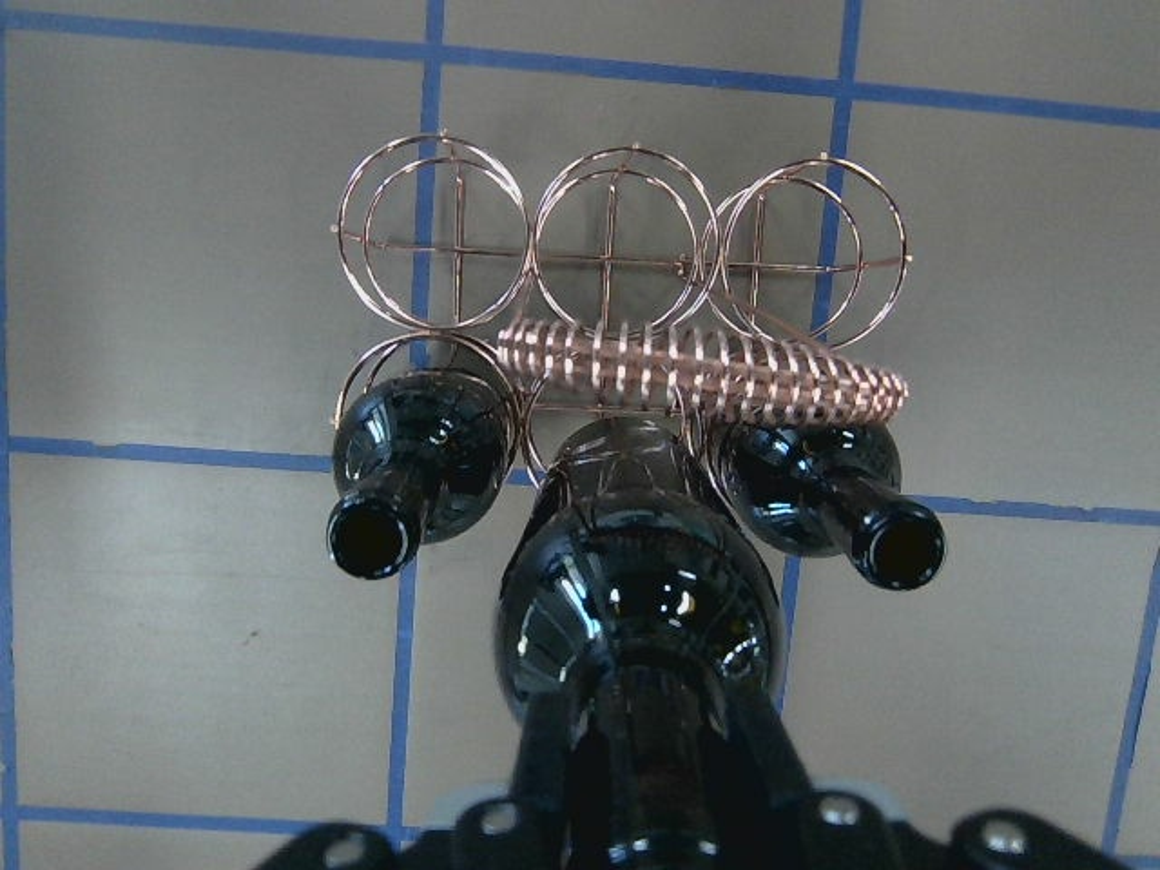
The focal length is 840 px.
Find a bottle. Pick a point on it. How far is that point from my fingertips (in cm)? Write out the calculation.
Where the fingertips would meet: pixel (647, 744), depth ≈ 16.0 cm
Bottle: pixel (421, 457), depth ≈ 30.4 cm
Forward = object depth - fingertip depth = 30.4 - 16.0 = 14.4 cm
Right of the fingertips ≈ -7.2 cm
Down from the fingertips ≈ -5.0 cm
Straight-line distance = √(forward² + right² + down²) = √(14.4² + (-7.2)² + (-5.0)²) = 16.9 cm
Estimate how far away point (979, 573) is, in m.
0.530
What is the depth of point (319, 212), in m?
0.482
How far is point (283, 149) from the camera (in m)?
0.476
